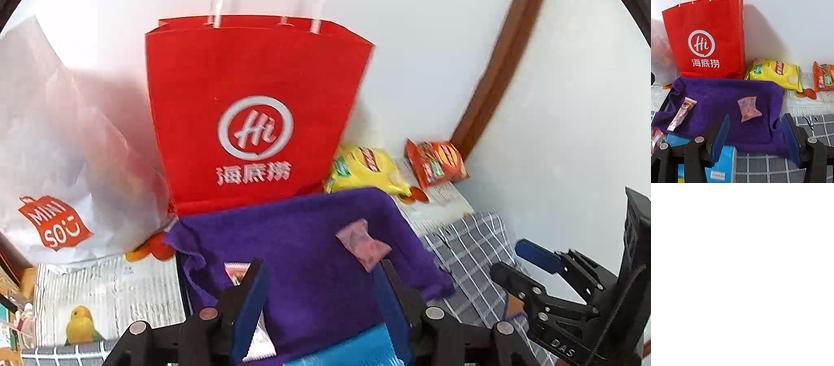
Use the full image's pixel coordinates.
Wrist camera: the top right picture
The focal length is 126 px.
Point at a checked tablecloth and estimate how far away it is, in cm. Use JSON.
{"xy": [824, 128], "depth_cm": 29.4}
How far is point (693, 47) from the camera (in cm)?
31.8
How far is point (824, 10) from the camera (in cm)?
32.0
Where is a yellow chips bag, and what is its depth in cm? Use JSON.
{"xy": [773, 73], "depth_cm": 40.2}
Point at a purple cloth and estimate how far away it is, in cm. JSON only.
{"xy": [720, 99], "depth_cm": 36.0}
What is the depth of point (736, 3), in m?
0.230
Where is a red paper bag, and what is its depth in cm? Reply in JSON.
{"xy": [706, 37], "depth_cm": 29.4}
